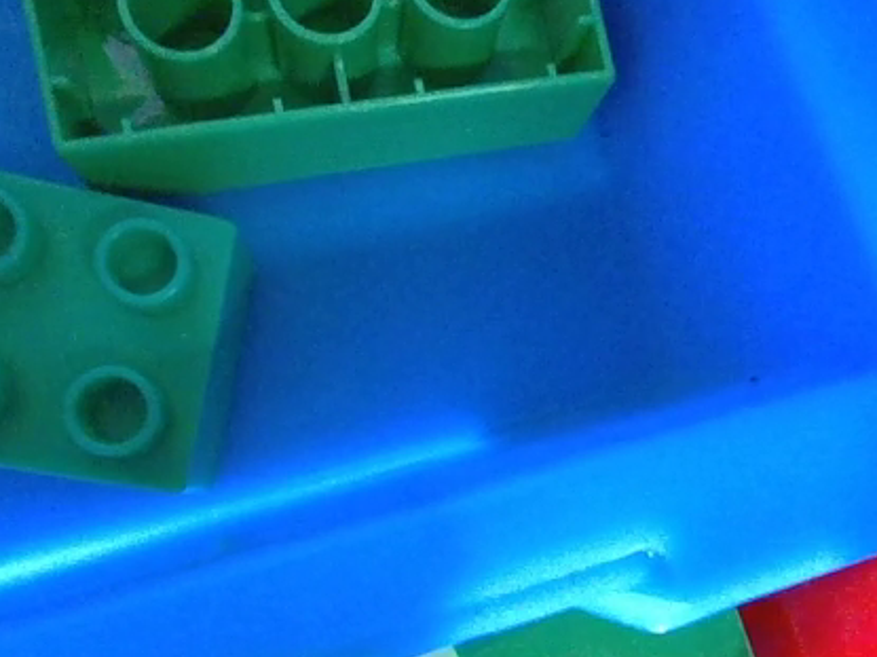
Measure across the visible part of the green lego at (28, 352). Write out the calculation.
Actual size ~ 3.0 cm
Opposite edges: (12, 465), (52, 185)
Apparent size = sqrt((52 - 12)**2 + (465 - 185)**2) = 283 px
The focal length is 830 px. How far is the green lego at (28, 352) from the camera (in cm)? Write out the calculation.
Depth = focal length * actual size / apparent size = 830 * 3.0 / 283 = 8.8 cm
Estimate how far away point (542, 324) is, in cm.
12.1
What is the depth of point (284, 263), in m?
0.114
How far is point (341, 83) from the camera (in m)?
0.098
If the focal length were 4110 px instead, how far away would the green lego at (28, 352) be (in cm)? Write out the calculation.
Depth = focal length * actual size / apparent size = 4110 * 3.0 / 283 = 43.6 cm
